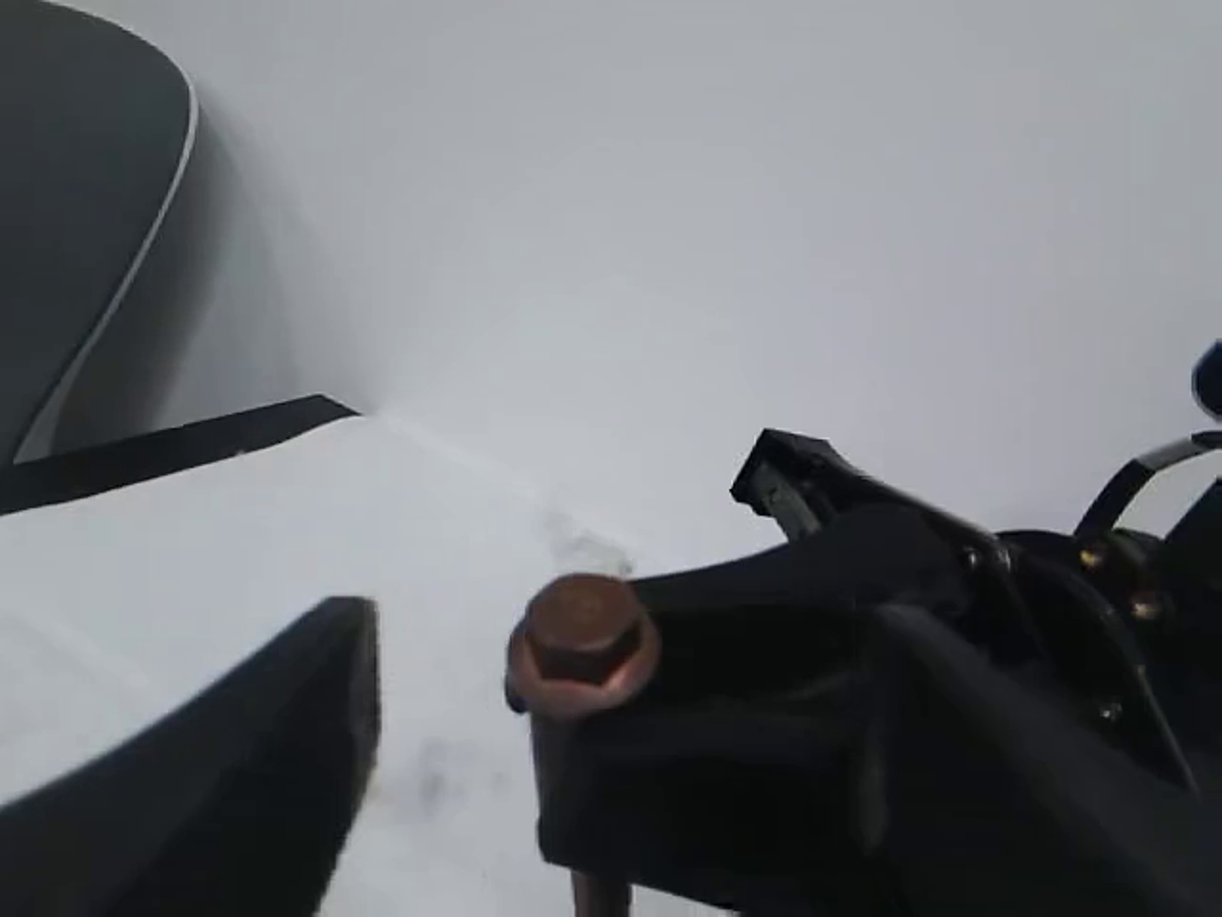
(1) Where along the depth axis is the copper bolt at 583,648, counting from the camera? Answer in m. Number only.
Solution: 0.121
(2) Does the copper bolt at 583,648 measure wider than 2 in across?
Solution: No.
